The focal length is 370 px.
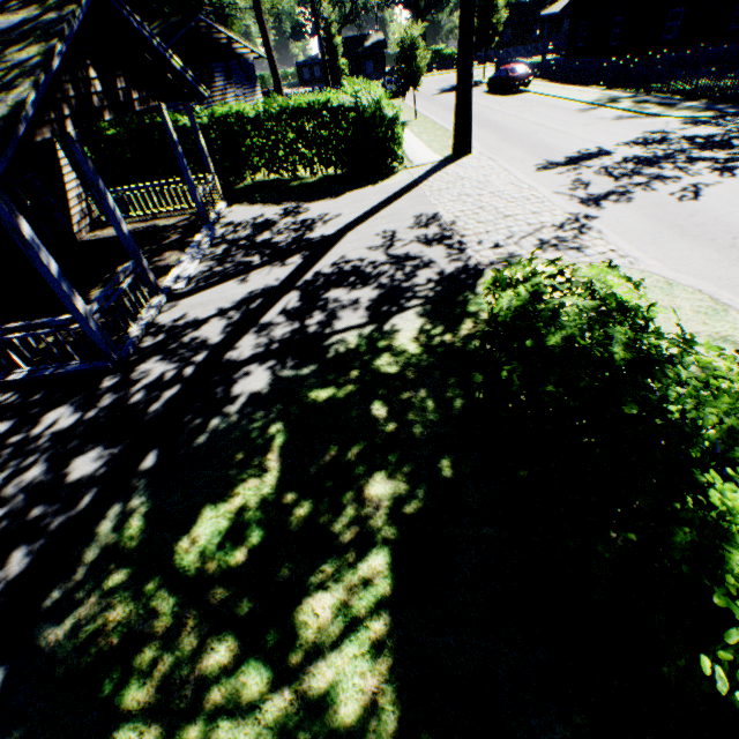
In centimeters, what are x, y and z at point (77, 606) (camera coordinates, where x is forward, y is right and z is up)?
(398, -314, -255)

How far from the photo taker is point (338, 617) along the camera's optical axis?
3619 millimetres

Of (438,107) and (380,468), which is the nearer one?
(380,468)

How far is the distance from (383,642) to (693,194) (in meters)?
13.4

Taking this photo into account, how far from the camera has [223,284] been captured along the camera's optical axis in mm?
9508

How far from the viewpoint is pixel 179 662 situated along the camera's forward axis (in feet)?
11.5

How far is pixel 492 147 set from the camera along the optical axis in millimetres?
16938

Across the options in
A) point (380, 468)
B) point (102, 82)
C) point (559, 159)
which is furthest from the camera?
point (559, 159)

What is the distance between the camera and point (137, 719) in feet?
10.5

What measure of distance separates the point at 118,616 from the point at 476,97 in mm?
37744

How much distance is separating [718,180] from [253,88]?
2869cm

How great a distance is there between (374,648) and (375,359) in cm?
415

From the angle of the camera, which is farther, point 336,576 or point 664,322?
point 664,322

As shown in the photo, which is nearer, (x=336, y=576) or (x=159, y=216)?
(x=336, y=576)

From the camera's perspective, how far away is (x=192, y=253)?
35.7 feet

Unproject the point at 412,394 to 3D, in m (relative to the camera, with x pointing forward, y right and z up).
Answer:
(5.77, 0.68, -0.39)

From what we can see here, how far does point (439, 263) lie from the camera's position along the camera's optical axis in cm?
896

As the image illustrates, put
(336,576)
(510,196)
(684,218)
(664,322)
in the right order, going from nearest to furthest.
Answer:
(336,576) < (664,322) < (684,218) < (510,196)

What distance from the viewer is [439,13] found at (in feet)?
227

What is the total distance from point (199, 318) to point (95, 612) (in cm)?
588

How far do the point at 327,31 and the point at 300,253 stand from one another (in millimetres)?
57715

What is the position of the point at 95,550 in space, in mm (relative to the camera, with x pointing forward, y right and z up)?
(4441, -3296, -2172)

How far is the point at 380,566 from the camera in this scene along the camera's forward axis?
3926mm
